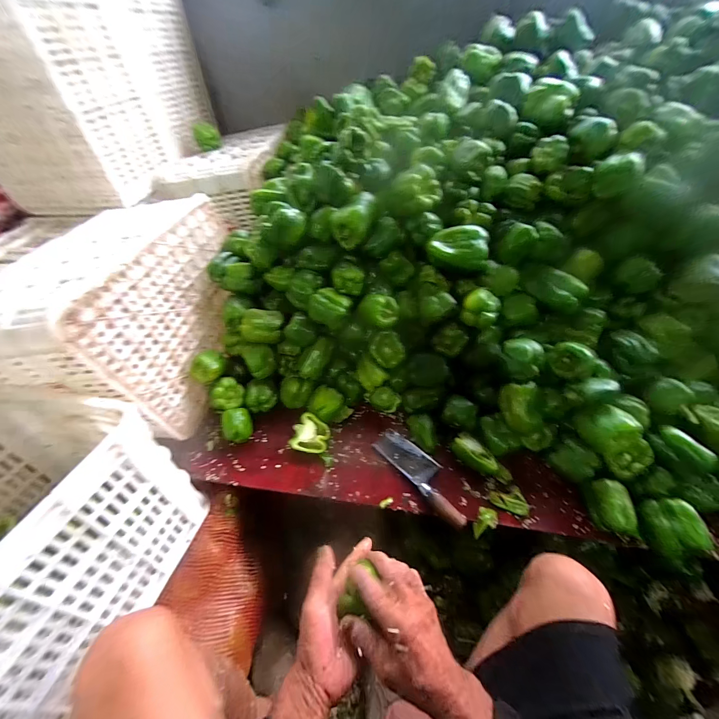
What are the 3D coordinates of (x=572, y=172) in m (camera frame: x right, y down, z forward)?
(0.425, -0.374, 0.609)

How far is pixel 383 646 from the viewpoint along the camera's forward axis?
333mm

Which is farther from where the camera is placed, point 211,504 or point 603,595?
point 211,504

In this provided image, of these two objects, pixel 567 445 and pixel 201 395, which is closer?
pixel 567 445

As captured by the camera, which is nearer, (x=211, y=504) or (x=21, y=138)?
(x=211, y=504)

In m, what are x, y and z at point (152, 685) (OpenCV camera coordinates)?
(-0.190, 0.298, 0.279)

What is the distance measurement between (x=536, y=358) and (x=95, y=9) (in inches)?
48.50

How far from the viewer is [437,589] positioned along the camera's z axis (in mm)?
688

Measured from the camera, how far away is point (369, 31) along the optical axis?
1.02 m

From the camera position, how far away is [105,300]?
1.589ft

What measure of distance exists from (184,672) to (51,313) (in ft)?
1.49

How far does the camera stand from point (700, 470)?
0.51m

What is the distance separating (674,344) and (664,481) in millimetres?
267

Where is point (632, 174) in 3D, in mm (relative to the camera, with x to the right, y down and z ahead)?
(520, -352, 580)

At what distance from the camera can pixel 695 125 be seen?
584 mm

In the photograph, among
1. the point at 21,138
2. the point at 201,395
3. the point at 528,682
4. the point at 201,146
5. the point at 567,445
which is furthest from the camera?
the point at 201,146

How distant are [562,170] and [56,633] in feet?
3.52

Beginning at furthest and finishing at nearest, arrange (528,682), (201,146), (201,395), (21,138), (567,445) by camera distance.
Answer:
(201,146)
(21,138)
(201,395)
(567,445)
(528,682)

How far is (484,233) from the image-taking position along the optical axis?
620 millimetres

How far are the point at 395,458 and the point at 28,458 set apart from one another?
0.72m

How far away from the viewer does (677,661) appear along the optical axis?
0.53m

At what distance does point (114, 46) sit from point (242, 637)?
1322mm

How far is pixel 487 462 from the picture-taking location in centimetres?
59.0
